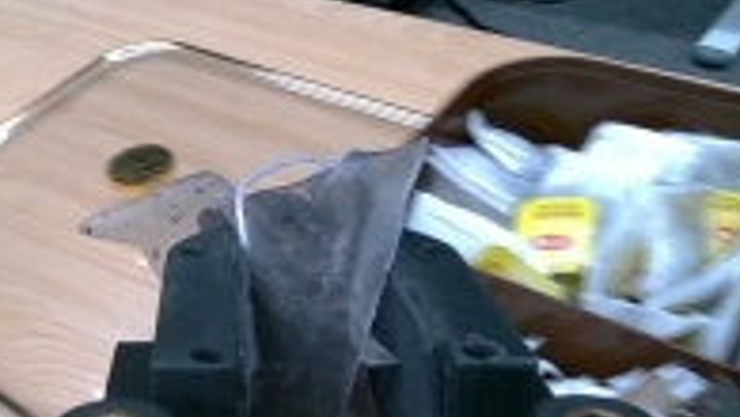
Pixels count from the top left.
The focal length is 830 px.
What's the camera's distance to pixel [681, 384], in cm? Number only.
24.9

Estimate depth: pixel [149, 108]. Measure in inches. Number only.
18.4

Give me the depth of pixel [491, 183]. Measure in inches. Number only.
13.1

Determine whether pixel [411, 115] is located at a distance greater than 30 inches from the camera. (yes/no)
no

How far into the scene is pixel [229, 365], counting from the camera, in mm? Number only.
72

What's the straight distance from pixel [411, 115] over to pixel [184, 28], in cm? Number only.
18.7

